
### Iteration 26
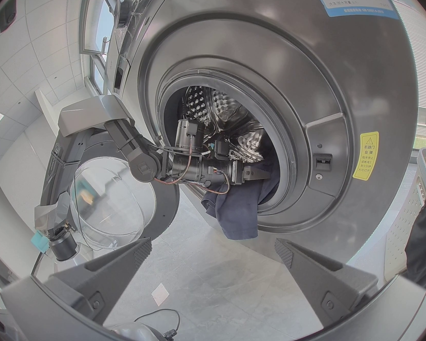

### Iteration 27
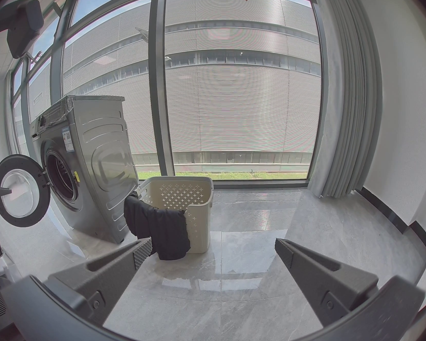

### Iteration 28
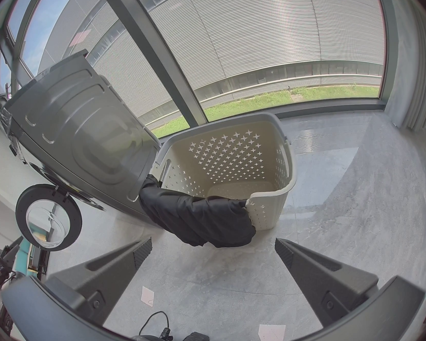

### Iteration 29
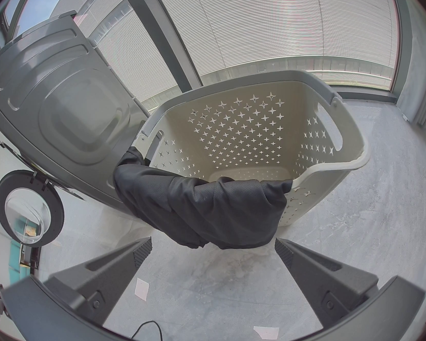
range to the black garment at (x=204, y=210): 168 millimetres
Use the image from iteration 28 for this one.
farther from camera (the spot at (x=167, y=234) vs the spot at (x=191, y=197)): The spot at (x=167, y=234)
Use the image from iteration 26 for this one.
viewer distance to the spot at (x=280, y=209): 226 millimetres
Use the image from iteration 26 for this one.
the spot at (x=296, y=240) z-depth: 243 millimetres
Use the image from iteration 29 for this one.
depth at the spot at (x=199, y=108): 330 millimetres
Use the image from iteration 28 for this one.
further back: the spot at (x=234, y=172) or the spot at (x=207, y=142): The spot at (x=234, y=172)
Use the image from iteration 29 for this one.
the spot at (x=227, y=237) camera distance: 227 millimetres
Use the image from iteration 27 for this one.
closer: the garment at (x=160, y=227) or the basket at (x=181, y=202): The garment
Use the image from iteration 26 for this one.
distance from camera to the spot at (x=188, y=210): 888 millimetres
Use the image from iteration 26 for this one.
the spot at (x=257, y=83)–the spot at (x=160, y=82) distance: 181 millimetres
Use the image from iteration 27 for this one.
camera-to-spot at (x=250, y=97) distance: 1011 millimetres
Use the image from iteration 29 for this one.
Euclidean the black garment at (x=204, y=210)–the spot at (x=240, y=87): 270 millimetres
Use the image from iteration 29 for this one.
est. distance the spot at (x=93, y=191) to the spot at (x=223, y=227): 369 millimetres
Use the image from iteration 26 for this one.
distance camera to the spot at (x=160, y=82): 209 millimetres
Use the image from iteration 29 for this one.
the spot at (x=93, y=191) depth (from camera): 291 millimetres
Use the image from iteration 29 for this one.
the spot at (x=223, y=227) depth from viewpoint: 190 millimetres
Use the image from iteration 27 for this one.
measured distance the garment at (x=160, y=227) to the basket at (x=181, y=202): 282 millimetres
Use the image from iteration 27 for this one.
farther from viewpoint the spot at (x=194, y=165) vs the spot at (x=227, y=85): The spot at (x=194, y=165)
